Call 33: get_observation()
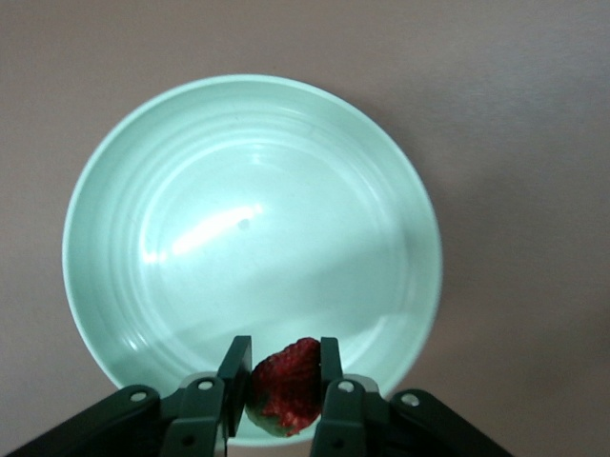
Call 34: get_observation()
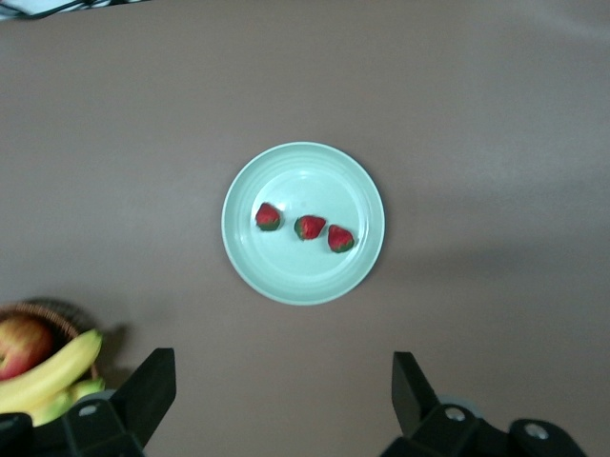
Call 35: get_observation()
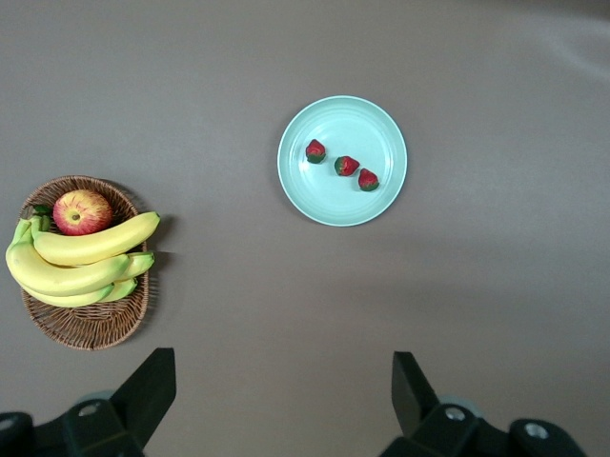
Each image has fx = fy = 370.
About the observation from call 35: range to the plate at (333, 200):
59.1 cm
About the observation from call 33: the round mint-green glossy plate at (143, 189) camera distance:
20.6 cm
